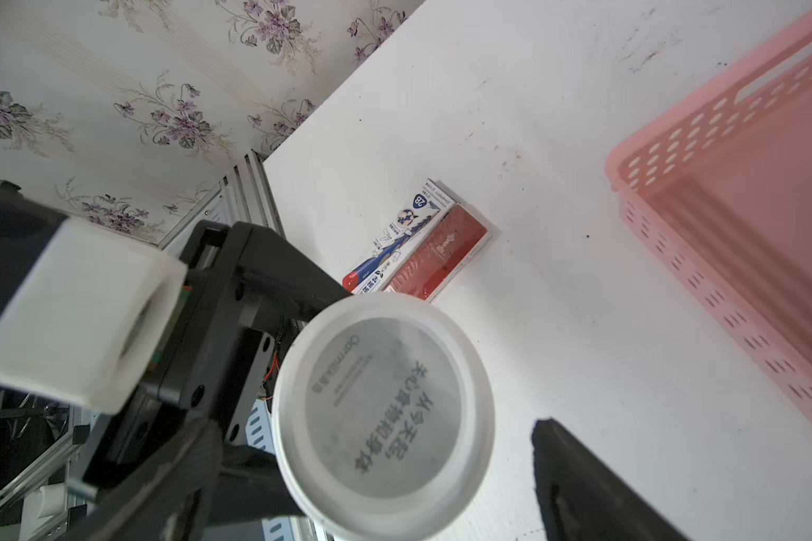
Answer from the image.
**Question:** Can you see if the basket at (739, 180) is left of the fingertips?
**Answer:** nope

**Question:** how far till the fingertips are even with the basket at (739, 180)
In m, please. Roughly is fine.
**Answer:** around 0.20 meters

